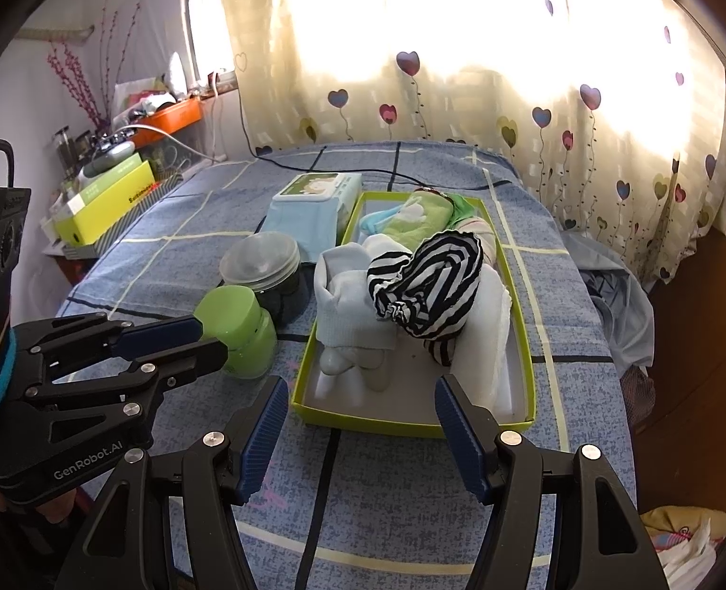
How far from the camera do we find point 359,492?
14.9 cm

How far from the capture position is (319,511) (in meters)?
0.140

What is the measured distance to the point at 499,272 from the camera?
0.251 m

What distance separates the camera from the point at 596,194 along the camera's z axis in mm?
542

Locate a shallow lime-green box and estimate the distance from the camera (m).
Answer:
(309, 362), 0.194 m

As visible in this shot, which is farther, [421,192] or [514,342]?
[421,192]

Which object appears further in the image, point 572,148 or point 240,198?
point 572,148

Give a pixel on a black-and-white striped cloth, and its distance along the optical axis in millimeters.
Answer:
[432,286], 179 millimeters

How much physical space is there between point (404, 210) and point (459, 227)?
0.062 meters

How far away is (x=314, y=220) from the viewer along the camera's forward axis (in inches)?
10.80

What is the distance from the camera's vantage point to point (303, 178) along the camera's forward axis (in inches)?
12.93

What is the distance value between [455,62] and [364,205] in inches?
16.98

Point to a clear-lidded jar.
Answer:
(264,272)

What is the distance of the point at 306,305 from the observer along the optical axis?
10.28 inches

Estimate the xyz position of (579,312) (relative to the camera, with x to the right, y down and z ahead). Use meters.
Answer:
(0.215, 0.016, 0.231)

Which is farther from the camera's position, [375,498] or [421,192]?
[421,192]

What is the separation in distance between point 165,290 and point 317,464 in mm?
278

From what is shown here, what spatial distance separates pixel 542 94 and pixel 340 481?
2.359 feet

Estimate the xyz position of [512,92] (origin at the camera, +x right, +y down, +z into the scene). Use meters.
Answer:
(0.322, -0.441, 0.453)

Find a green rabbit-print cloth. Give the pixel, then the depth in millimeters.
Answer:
[415,218], 280 millimeters

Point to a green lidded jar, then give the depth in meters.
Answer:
(240, 334), 0.180 meters

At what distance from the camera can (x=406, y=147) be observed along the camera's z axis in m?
0.558
